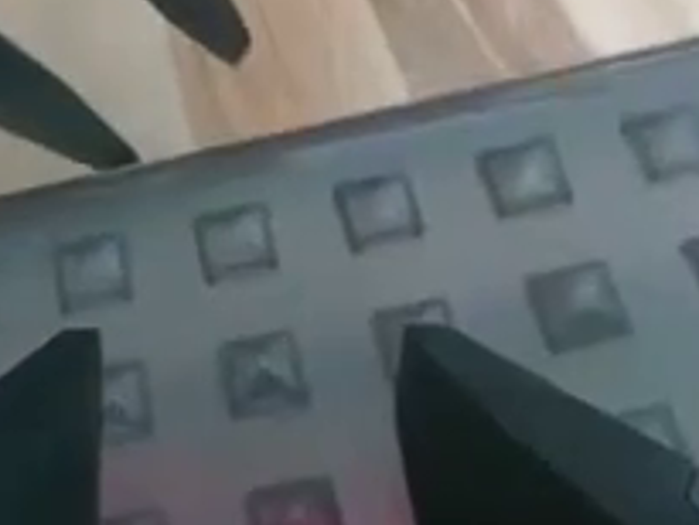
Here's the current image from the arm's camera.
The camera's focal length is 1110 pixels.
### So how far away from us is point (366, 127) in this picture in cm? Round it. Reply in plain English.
Roughly 17 cm.

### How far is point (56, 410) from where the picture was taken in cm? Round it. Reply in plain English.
I'd estimate 8 cm.

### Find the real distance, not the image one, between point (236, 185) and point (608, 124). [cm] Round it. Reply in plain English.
Somewhere around 5 cm.

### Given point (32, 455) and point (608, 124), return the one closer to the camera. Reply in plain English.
The nearer one is point (32, 455).

